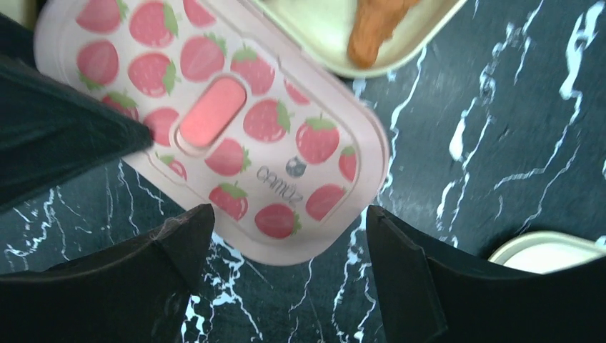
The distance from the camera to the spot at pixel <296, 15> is 186mm.
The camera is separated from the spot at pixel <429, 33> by 164mm.
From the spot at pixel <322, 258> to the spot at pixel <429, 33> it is 163mm.
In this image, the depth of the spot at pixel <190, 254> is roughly 119mm.
